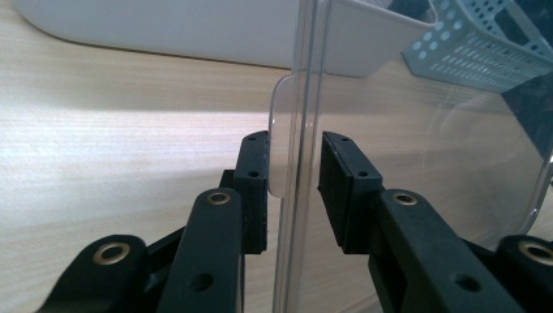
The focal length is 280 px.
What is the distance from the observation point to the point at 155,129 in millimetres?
165

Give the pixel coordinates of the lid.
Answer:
(404, 142)

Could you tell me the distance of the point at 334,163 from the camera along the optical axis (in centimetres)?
9.2

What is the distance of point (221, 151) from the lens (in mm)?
180

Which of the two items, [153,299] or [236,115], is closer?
[153,299]

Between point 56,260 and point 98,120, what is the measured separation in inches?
2.81

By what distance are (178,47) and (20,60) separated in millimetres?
82

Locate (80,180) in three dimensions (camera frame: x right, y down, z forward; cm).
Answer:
(-9.5, 1.2, 13.6)

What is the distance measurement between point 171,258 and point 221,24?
5.94 inches

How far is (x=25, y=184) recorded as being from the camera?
0.126 meters

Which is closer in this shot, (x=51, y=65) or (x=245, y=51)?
(x=51, y=65)

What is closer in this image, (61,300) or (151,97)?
(61,300)

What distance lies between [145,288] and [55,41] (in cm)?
16.8

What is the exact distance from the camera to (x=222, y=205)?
7.1 centimetres

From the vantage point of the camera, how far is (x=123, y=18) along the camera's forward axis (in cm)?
15.5

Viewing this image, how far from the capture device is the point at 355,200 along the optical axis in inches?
3.14

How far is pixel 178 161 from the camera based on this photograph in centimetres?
16.4

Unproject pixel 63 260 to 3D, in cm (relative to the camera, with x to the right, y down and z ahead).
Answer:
(-9.2, 4.5, 12.1)
